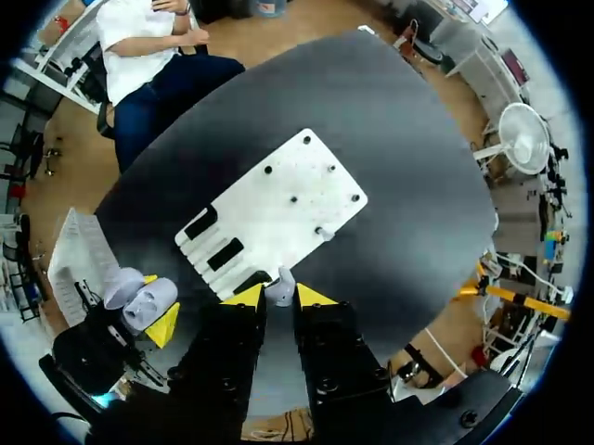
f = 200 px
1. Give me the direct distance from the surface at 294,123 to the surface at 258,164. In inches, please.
roughly 3.8 inches
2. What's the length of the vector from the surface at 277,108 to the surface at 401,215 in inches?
roughly 11.6 inches
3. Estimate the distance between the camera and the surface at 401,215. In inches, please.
roughly 12.4 inches
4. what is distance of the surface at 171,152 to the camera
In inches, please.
roughly 12.0 inches
